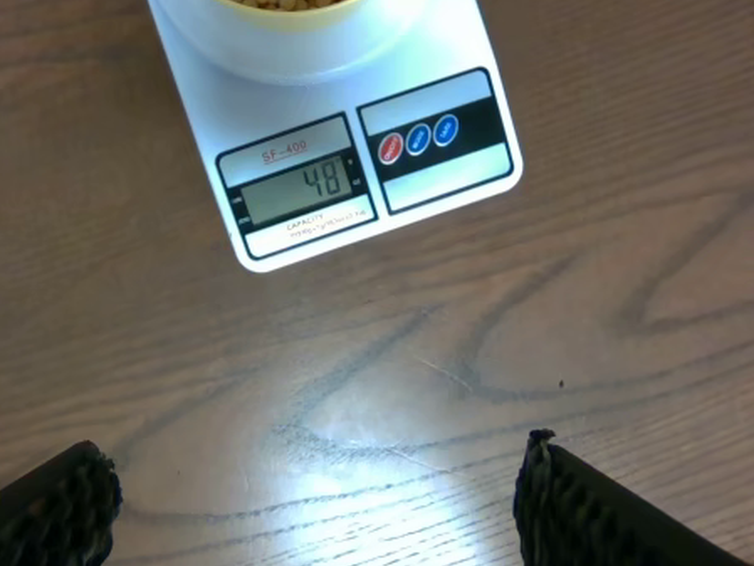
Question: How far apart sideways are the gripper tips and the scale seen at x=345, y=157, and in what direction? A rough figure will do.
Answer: 13 mm to the right to line up with the scale.

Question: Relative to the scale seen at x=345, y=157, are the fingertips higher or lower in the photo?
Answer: In the photo, the fingertips appear lower than the scale seen at x=345, y=157.

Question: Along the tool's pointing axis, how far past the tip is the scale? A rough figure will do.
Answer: Approx. 197 mm.

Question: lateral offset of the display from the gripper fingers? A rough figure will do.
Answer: 5 mm to the left.

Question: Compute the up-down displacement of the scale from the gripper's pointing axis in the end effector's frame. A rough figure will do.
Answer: Around 11 mm up, I think.

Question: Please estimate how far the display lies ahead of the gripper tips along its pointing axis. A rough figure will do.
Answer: Around 193 mm forward.

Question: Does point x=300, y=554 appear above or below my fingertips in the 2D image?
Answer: In the 2D image, point x=300, y=554 is below the fingertips.

